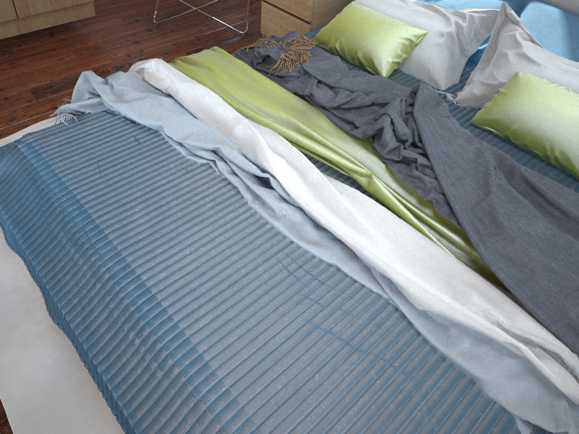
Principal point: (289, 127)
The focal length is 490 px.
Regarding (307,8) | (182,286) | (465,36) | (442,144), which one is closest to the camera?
(182,286)

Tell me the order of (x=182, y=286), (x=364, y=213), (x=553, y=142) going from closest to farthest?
1. (x=182, y=286)
2. (x=364, y=213)
3. (x=553, y=142)

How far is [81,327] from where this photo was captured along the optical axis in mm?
1294

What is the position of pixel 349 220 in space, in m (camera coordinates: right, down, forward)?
(0.18, 0.28, 1.49)

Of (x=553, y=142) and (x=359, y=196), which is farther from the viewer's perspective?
(x=553, y=142)

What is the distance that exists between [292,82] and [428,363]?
1.18 meters

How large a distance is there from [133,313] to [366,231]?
2.20 feet

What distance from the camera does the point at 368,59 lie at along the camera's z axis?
7.38ft

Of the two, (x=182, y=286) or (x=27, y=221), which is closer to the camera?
(x=182, y=286)

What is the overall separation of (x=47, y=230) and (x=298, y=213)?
77 centimetres

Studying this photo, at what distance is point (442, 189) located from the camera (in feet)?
4.96

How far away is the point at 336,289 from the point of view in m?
1.34

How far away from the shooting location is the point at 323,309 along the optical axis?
1.29 metres

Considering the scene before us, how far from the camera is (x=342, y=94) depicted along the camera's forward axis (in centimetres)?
189

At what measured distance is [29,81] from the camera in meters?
2.62

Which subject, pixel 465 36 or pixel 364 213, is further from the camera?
pixel 465 36

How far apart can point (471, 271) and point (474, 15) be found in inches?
53.0

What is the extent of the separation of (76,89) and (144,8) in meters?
1.60

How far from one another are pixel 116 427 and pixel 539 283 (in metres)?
1.16

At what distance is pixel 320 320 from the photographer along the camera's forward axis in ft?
4.14

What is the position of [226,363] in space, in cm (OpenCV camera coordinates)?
(-15, 55, 116)

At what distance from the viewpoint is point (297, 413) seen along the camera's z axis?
3.53 ft

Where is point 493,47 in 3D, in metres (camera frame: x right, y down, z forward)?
(0.90, -0.35, 2.18)
